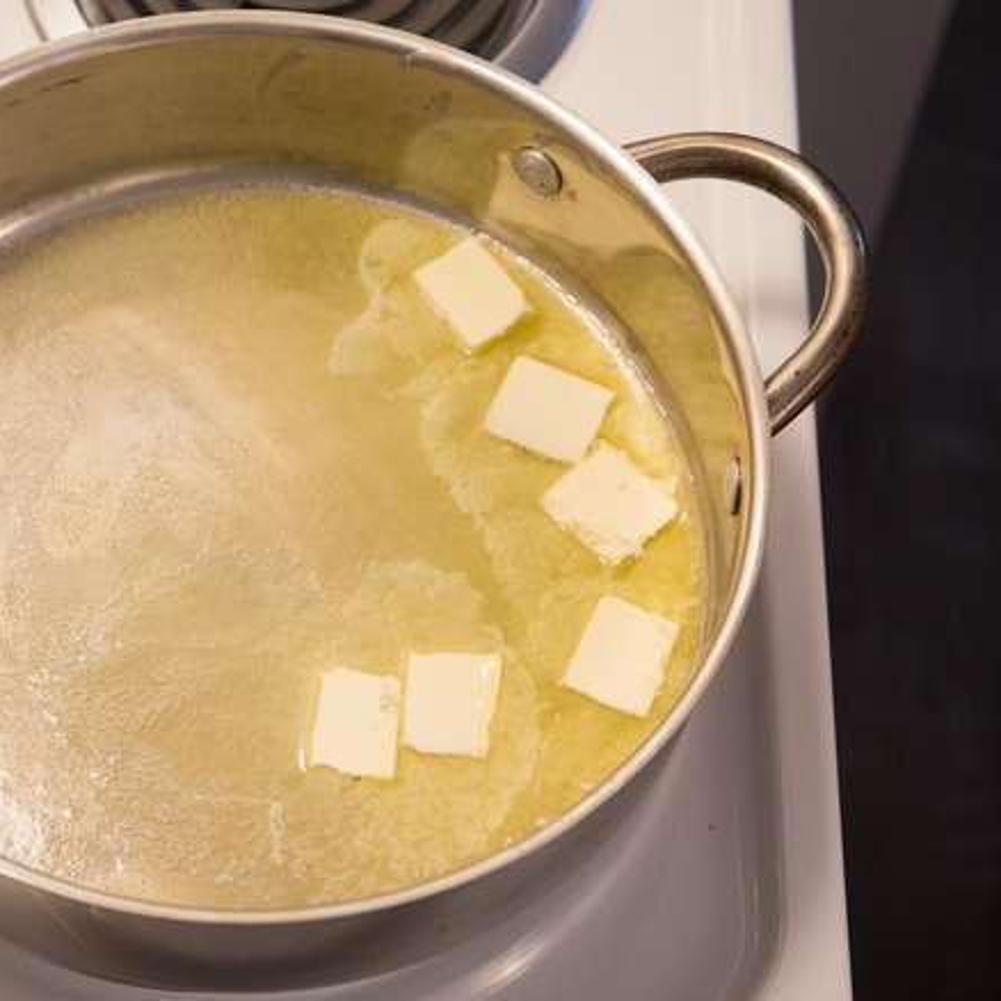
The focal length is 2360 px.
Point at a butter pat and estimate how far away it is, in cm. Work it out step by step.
Position in the image: (611, 503)
Edges: (551, 485), (666, 524)
Apparent size = √((666 − 551)² + (524 − 485)²) = 121 px
Actual size ≈ 3.4 cm
Distance = focal length × actual size ÷ apparent size = 2360 × 3.4 ÷ 121 = 66.3 cm
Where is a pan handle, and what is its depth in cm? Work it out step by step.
Position in the image: (817, 220)
Edges: (725, 133), (844, 359)
Apparent size = √((844 − 725)² + (359 − 133)²) = 255 px
Actual size ≈ 6.6 cm
Distance = focal length × actual size ÷ apparent size = 2360 × 6.6 ÷ 255 = 61.1 cm
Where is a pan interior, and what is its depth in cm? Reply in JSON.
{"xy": [206, 545], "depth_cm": 66.6}
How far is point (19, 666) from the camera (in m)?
0.65
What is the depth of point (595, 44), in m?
0.70
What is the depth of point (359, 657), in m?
0.65
